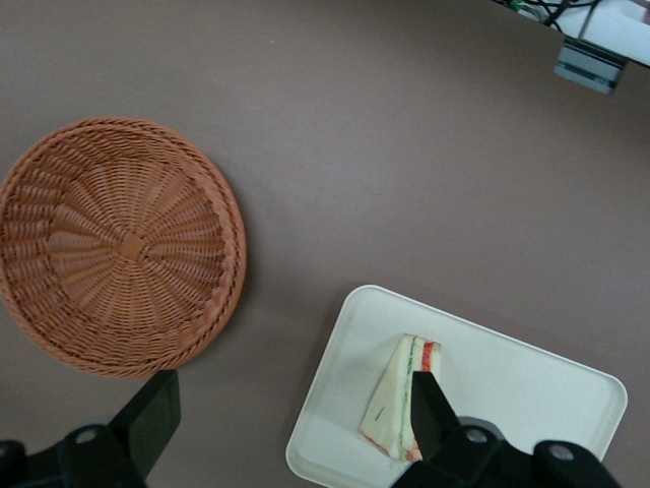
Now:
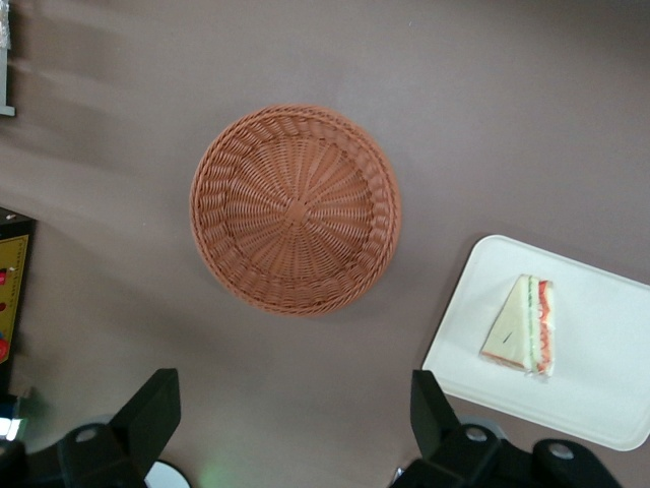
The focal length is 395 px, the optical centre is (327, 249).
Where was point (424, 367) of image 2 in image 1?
[288, 446]
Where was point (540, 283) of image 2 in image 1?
[426, 345]
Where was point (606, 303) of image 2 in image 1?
[505, 372]
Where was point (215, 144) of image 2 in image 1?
[24, 159]
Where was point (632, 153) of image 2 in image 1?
[522, 196]
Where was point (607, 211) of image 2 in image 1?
[500, 262]
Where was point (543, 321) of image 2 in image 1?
hidden
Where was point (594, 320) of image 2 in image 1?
[492, 393]
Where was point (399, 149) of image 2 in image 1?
[259, 180]
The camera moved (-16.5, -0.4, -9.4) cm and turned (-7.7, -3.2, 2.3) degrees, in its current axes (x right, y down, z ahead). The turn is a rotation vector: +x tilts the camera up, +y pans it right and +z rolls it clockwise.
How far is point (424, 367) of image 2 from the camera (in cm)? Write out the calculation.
In image 1: (288, 446)
Lens distortion: small
Without the rotation = (288, 446) rotated by (7.7, 3.2, -2.3) degrees = (318, 384)
Parallax in x = 318 - 424 = -106 px
Pixels from centre = 318 - 327 = -9 px
Depth = (focal length × move right - pixels from centre × move ahead) / parallax = (395 × (-16.5) - (-9) × (-9.4)) / (-106) = (-6517.5 - 84.6) / (-106) = -6602.1 / (-106) = 62.3 cm
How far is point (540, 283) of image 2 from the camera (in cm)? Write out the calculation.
In image 1: (426, 345)
Lens distortion: small
Without the rotation = (426, 345) rotated by (7.7, 3.2, -2.3) degrees = (450, 287)
Parallax in x = 450 - 540 = -90 px
Pixels from centre = 450 - 327 = 123 px
Depth = (focal length × move right - pixels from centre × move ahead) / parallax = (395 × (-16.5) - 123 × (-9.4)) / (-90) = (-6517.5 - (-1156.2)) / (-90) = -5361.3 / (-90) = 59.6 cm
